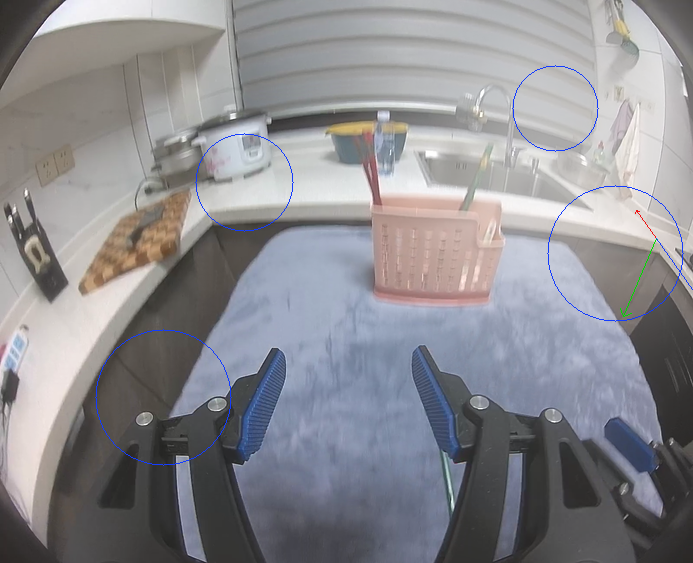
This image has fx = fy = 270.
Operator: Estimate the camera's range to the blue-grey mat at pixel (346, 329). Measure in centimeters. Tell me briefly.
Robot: Its depth is about 35.6cm.
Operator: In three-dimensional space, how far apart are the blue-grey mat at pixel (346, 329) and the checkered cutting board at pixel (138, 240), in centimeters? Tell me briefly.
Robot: I get 52.6cm.
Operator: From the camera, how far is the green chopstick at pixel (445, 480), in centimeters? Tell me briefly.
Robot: It's 18.9cm away.
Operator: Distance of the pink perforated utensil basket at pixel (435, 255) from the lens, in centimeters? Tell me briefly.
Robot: Estimated at 33.2cm.
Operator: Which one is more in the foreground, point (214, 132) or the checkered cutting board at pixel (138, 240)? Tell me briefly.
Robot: The checkered cutting board at pixel (138, 240) sits closer.
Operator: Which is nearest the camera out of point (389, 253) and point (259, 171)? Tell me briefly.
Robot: Point (389, 253) is the nearer one.
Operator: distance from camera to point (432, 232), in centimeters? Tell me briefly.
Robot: It's roughly 31.3cm from the lens.
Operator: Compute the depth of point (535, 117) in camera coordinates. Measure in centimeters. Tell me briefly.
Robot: 78.5cm from the camera.
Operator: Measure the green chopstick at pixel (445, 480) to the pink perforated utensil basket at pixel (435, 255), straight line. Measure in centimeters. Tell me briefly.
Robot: Just about 26.7cm.
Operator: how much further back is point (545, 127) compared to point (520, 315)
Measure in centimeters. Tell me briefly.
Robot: I'd say 46.3cm.
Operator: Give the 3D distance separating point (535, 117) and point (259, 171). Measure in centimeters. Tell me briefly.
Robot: They're about 118.5cm apart.
